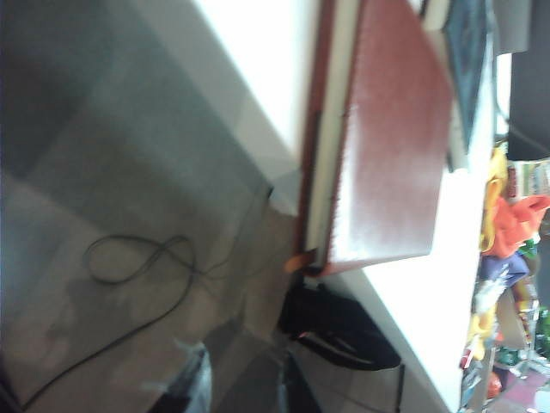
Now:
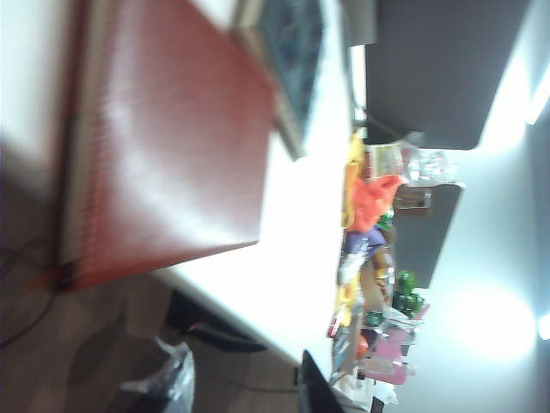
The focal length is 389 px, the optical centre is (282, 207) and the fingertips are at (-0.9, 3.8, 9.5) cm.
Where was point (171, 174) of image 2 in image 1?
[384, 173]
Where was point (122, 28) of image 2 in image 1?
[364, 32]
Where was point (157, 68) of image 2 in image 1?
[386, 66]
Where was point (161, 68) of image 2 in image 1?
[388, 66]
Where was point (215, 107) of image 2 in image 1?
[415, 109]
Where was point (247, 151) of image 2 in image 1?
[433, 155]
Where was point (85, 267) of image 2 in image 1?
[329, 255]
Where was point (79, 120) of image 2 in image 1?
[324, 114]
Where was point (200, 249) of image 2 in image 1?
[395, 254]
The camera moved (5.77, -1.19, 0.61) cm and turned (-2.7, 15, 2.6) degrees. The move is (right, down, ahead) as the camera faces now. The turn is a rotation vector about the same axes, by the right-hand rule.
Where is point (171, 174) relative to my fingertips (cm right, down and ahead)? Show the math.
Match in image 1: (384, 173)
Lens distortion: small
Without the rotation = (384, 173) rotated by (2.7, -15, -2.6) degrees = (278, 154)
Disparity in x = 278 - 171 = 107 px
Pixels from centre = 278 - 282 = -4 px
Depth = (focal length × move right - pixels from centre × move ahead) / disparity = (389 × 5.77 - (-4) × 0.61) / 107 = (2244.53 - (-2.44)) / 107 = 2246.97 / 107 = 21.0 cm
Right of the camera = (x - centre x) × depth / focal length = (171 - 282) × 21.0 / 389 = -6.0 cm
Down from the camera = (y - centre y) × depth / focal length = (174 - 207) × 21.0 / 389 = -1.8 cm
Offset = (right, down, depth) - fingertips = (-6.0, -1.8, 21.0) - (-0.9, 3.8, 9.5) = (-5.1, -5.6, 11.5) cm
Between the fingers? no
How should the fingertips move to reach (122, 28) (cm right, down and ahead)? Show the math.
Match in image 1: (364, 32)
Lens distortion: small
Without the rotation = (364, 32) rotated by (2.7, -15, -2.6) degrees = (253, 12)
Disparity in x = 253 - 122 = 131 px
Pixels from centre = 253 - 282 = -29 px
Depth = (focal length × move right - pixels from centre × move ahead) / disparity = (389 × 5.77 - (-29) × 0.61) / 131 = (2244.53 - (-17.69)) / 131 = 2262.22 / 131 = 17.3 cm
Right of the camera = (x - centre x) × depth / focal length = (122 - 282) × 17.3 / 389 = -7.1 cm
Down from the camera = (y - centre y) × depth / focal length = (28 - 207) × 17.3 / 389 = -8.0 cm
Offset = (right, down, depth) - fingertips = (-7.1, -8.0, 17.3) - (-0.9, 3.8, 9.5) = (-6.2, -11.8, 7.8) cm
Between the fingers? no
